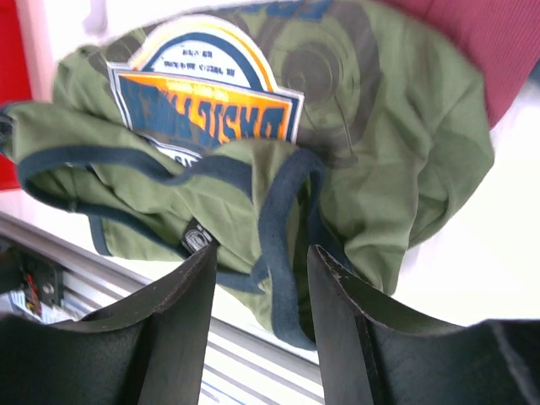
### What distance is the green cloth at (295, 126) from the robot's fingertips? Answer in metres. Answer in a sentence.
From the fingertips, the distance to the green cloth at (295, 126) comes to 0.08 m.

### What distance is the red bin at (13, 73) from the robot's fingertips? Answer in metres. Answer in a sentence.
From the fingertips, the distance to the red bin at (13, 73) comes to 0.43 m.

